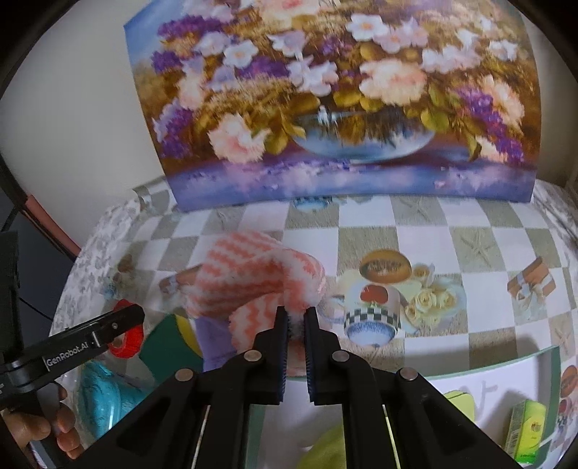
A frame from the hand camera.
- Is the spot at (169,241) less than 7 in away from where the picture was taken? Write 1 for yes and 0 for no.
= 0
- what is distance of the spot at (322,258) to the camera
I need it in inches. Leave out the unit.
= 9.2
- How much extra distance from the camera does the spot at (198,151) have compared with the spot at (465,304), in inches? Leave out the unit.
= 4.3
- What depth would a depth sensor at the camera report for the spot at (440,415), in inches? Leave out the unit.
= 1.7
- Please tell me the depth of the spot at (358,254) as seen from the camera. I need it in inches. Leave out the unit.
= 8.8
